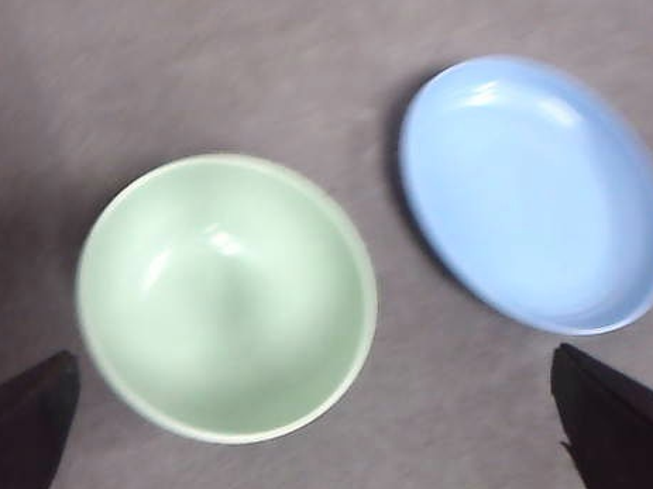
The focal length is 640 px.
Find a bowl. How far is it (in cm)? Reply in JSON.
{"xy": [226, 298], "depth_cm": 34.3}
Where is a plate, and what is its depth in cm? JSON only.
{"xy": [536, 196], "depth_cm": 44.2}
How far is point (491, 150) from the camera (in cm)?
44.6
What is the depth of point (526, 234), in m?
0.425
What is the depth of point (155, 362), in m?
0.304
